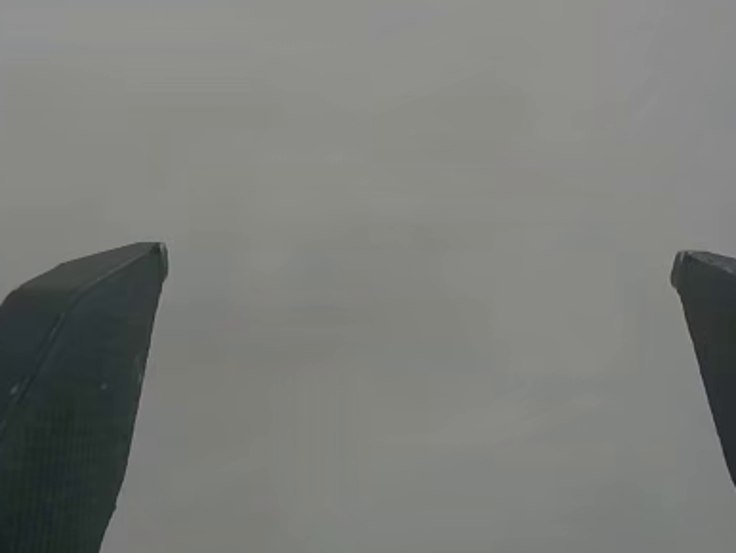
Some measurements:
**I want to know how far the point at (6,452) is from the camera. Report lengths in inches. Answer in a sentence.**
From the lens, the point at (6,452) is about 2.4 inches away.

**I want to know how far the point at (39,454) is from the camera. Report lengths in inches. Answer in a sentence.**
From the lens, the point at (39,454) is about 2.5 inches away.

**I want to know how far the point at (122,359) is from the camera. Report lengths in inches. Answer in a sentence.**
From the lens, the point at (122,359) is about 3.3 inches away.

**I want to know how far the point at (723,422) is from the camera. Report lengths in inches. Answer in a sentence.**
From the lens, the point at (723,422) is about 3.5 inches away.

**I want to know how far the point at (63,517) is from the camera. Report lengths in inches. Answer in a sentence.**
From the lens, the point at (63,517) is about 2.7 inches away.

